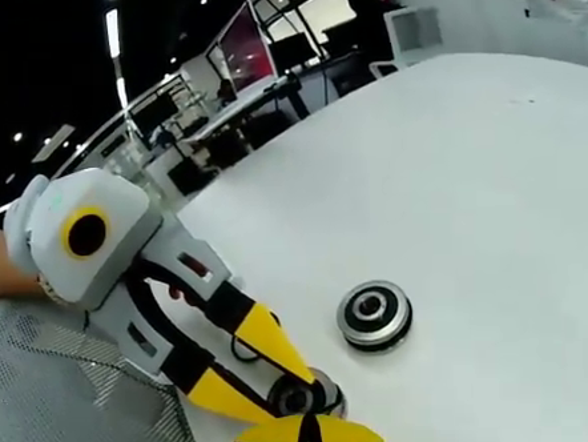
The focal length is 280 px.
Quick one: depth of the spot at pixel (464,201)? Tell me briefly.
Close to 0.202 meters.
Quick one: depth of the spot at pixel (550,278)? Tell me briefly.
Close to 0.116 meters.
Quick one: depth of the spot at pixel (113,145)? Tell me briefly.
Close to 4.170 meters.
